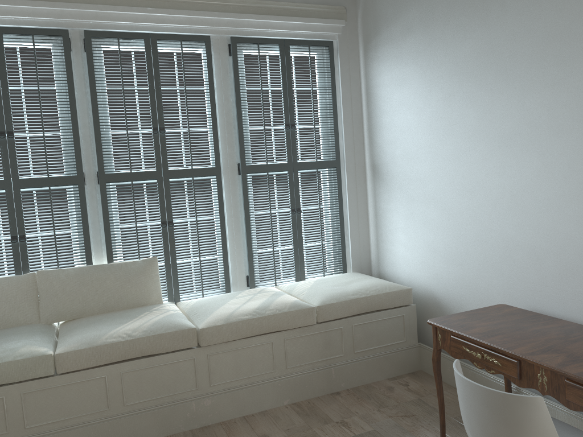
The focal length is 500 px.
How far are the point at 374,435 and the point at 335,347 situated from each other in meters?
0.69

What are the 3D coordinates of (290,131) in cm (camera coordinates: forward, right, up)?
(400, -1, 69)

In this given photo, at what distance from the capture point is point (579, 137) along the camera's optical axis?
2.46m

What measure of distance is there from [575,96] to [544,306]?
1.11 meters

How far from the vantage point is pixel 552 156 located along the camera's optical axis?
261cm

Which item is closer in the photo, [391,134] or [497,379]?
[497,379]

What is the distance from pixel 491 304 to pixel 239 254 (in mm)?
1851

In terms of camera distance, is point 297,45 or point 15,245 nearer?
point 15,245

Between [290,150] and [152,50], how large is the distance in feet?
4.07

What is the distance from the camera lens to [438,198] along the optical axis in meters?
3.46

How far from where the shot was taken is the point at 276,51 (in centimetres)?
399

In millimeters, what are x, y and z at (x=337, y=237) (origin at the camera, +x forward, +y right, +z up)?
(4213, 387, -159)

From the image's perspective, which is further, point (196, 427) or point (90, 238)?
point (90, 238)

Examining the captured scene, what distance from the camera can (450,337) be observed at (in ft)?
8.33

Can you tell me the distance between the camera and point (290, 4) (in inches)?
154

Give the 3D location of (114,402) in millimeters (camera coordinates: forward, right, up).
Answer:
(2857, -1000, -1042)

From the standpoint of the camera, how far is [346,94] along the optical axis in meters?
4.20

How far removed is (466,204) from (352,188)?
4.00 ft

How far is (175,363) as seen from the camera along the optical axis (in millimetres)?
2981

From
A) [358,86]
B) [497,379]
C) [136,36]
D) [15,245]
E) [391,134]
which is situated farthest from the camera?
[358,86]

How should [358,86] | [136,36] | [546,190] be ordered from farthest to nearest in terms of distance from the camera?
[358,86]
[136,36]
[546,190]

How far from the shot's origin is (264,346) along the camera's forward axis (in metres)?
3.20

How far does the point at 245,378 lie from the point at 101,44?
2.41 m
